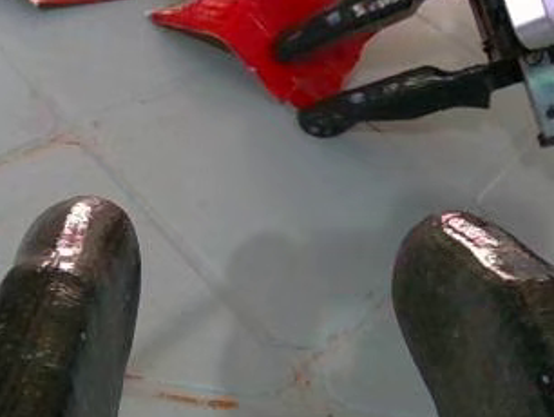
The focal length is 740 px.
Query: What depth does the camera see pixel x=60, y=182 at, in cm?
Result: The camera is 21 cm from pixel x=60, y=182.
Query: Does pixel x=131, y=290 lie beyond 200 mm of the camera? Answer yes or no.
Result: no
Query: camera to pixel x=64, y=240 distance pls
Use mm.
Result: Estimated at 83 mm.
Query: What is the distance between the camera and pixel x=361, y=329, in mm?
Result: 206 mm or so.
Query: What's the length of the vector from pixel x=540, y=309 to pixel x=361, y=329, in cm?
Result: approx 13 cm
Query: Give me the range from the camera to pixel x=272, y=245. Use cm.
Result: Roughly 22 cm from the viewpoint.
